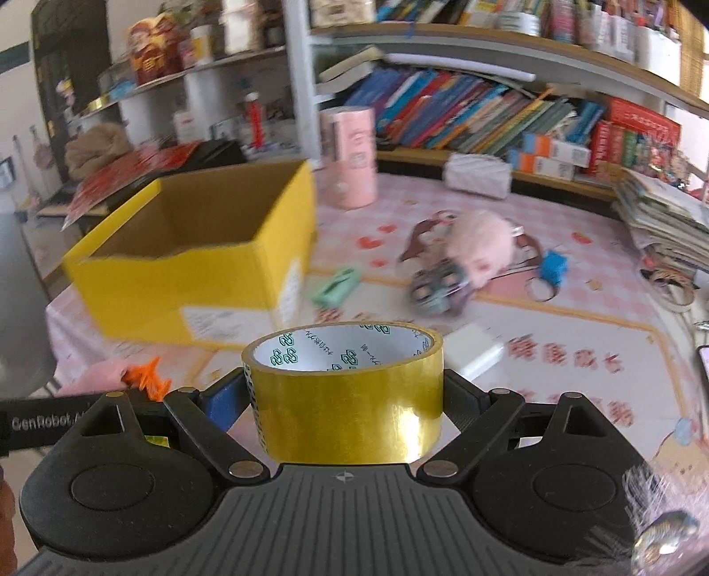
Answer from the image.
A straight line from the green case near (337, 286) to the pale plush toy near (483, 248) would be 6.2 inches long.
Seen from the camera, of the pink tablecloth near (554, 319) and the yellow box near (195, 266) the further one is the pink tablecloth.
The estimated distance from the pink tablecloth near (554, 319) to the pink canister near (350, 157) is 14.3 inches.
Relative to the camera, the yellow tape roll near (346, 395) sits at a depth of 3.4 inches.
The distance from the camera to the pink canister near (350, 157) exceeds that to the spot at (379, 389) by 15.4 inches.
